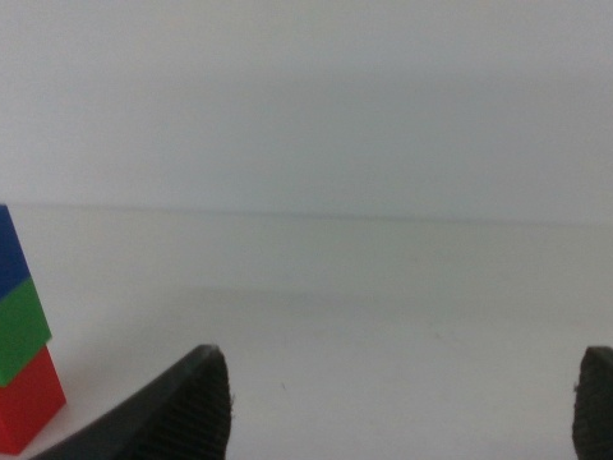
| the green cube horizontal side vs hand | left |
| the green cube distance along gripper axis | 21.3cm |
